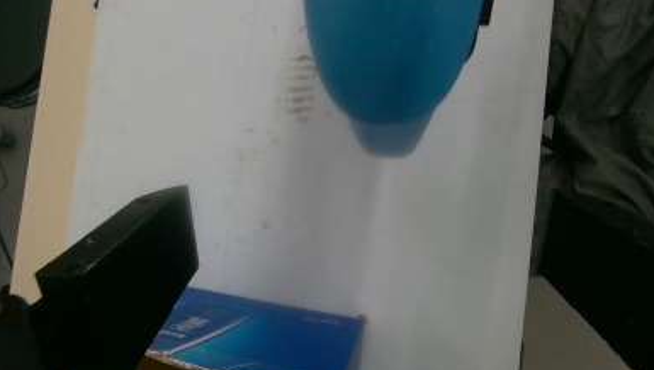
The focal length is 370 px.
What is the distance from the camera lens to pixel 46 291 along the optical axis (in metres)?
0.06

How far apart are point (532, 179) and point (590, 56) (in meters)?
0.21

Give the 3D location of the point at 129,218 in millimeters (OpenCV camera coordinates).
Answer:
(-42, 7, 78)

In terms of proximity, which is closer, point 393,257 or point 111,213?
point 393,257

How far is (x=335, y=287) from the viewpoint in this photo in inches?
14.45

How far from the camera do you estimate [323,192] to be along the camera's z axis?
0.38 meters

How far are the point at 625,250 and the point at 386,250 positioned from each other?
0.972 feet

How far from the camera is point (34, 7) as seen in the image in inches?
32.12

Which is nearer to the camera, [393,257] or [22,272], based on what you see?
[393,257]

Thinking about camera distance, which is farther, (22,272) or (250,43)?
(22,272)

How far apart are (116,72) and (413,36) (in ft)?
1.46

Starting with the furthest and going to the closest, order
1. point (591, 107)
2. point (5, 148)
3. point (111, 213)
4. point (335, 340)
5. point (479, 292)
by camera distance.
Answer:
point (5, 148)
point (591, 107)
point (111, 213)
point (479, 292)
point (335, 340)

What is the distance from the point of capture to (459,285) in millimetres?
346

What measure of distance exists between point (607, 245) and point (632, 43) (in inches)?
19.17

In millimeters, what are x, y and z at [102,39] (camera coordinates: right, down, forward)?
(-269, -174, 442)

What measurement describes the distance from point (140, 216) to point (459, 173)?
0.32 metres

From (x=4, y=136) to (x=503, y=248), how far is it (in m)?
1.70

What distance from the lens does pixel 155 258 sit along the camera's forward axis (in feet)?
0.26

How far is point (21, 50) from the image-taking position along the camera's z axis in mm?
813

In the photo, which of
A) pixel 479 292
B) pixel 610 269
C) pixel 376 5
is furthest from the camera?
pixel 479 292

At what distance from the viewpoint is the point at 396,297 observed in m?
0.35

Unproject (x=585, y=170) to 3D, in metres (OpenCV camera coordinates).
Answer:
(0.293, -0.016, 0.415)

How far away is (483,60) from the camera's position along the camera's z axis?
0.36 m
